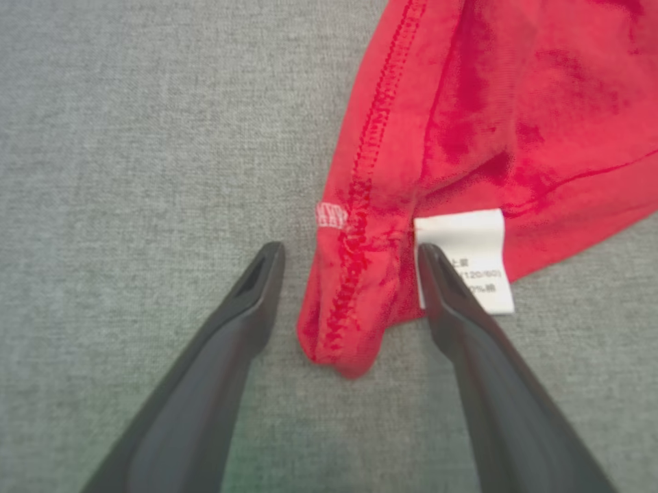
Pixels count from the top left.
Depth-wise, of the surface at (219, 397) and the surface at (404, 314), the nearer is the surface at (219, 397).
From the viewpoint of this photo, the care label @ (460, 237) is 9.6 centimeters away.
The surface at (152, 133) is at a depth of 10.7 centimeters.
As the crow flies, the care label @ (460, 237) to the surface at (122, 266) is 9.7 centimeters.
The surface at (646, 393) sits 8.9 centimeters from the camera.
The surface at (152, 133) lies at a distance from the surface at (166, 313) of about 5.9 centimeters.
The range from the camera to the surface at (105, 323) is 9.0 centimeters.
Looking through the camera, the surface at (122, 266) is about 9.4 centimeters away.
